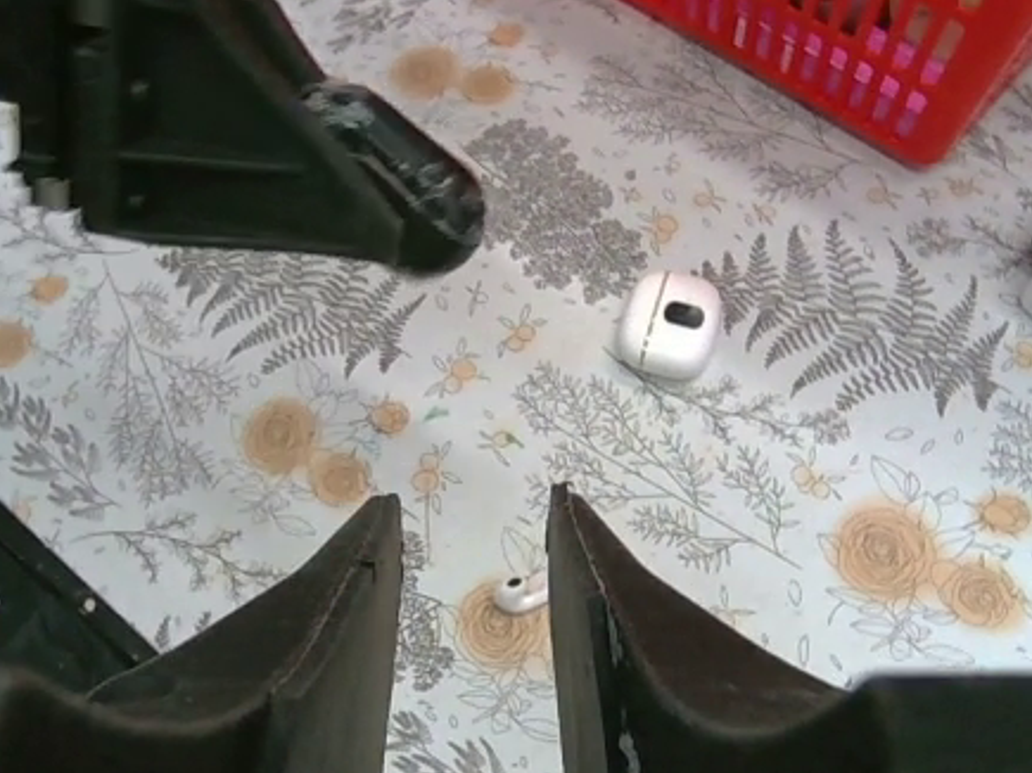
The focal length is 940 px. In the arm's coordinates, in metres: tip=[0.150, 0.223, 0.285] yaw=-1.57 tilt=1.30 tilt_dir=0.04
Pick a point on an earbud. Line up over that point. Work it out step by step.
Earbud: at (516, 598)
Spot straight below the gripper: (575, 704)
Error right in the picture ≈ -0.024 m
Error up in the picture ≈ 0.044 m
Picture right, in the arm's axes = (cos(yaw), sin(yaw)) = (cos(-1.57), sin(-1.57)) = (0.001, -1.000)
Picture up, in the arm's axes = (-sin(yaw), cos(yaw)) = (1.000, 0.001)
Move = error right × picture right + error up × picture up = -0.024 × (0.001, -1.000) + 0.044 × (1.000, 0.001) = (0.044, 0.024) m
Target = tip + move = (0.150, 0.223) + (0.044, 0.024) = (0.194, 0.247) m
Distance to move = √(0.044² + 0.024²) = 0.050 m
Already lined up (within 0.02 m)? 0.050 ≥ 0.02, so no
